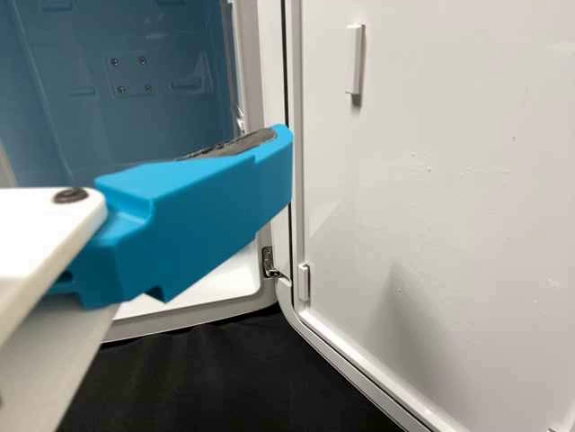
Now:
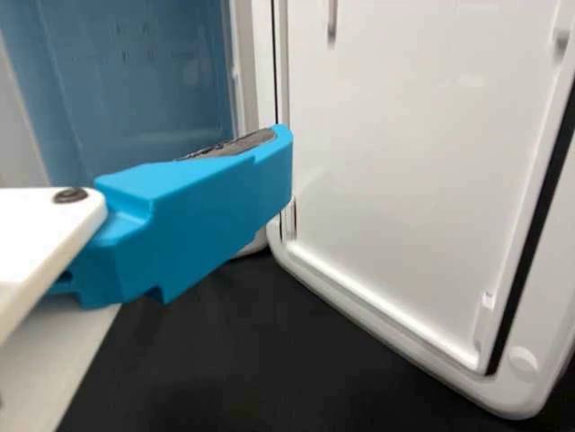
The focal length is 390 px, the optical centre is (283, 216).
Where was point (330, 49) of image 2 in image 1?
[352, 116]
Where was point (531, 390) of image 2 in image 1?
out of view
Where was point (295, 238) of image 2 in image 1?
[308, 306]
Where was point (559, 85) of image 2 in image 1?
out of view
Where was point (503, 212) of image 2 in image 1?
out of view
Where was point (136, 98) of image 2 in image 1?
[134, 134]
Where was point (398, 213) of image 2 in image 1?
[435, 310]
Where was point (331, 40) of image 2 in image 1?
[354, 106]
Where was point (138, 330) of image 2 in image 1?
[135, 416]
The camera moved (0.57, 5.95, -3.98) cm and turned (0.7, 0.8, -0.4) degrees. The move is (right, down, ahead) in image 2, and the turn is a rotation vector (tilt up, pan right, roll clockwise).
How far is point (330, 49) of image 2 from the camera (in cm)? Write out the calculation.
Same point in image 1: (352, 116)
Lens distortion: small
Corrected for the turn = (352, 116) rotated by (-0.7, -0.8, 0.4) degrees = (347, 122)
Disparity in y = 122 - 49 = 73 px
Pixels from centre = 122 - 216 = -94 px
Depth = (focal length * move down - pixels from centre * move ahead) / disparity = (390 * 5.95 - (-94) * (-3.98)) / 73 = (2320.5 - 374.12) / 73 = 1946.38 / 73 = 26.7 cm
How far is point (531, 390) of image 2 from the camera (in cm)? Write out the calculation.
Same point in image 1: out of view, so can't triangulate
Depth ~ 22.8 cm
